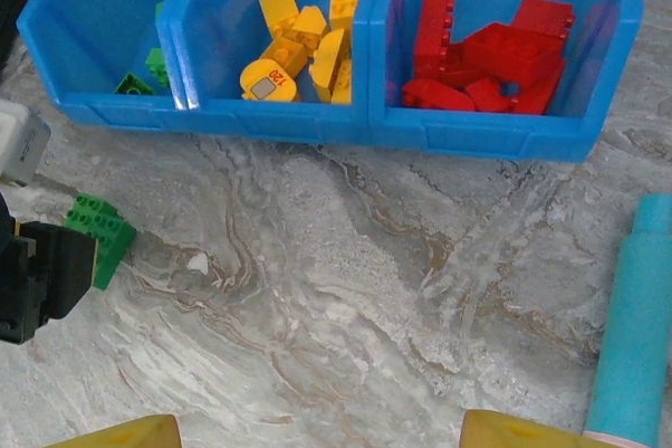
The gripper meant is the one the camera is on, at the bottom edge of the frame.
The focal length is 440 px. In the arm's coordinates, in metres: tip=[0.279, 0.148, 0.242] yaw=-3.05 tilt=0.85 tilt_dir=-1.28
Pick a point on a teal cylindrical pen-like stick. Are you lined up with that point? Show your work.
Teal cylindrical pen-like stick: at (636, 323)
Going straight down, the gripper lands at: (395, 442)
Offset right in the image ≈ 0.152 m
Offset up in the image ≈ 0.061 m
Image right, in the arm's axes = (cos(yaw), sin(yaw)) = (cos(-3.05), sin(-3.05)) = (-0.996, -0.091)
Image up, in the arm's axes = (-sin(yaw), cos(yaw)) = (0.091, -0.996)
Move = offset right · image right + offset up · image up = 0.152 · (-0.996, -0.091) + 0.061 · (0.091, -0.996) = (-0.146, -0.075) m
New position = tip + move = (0.279, 0.148) + (-0.146, -0.075) = (0.133, 0.073) m
Distance to move = √((-0.146)² + (-0.075)²) = 0.164 m
Lined up (within 0.02 m)? 0.164 ≥ 0.02, so no
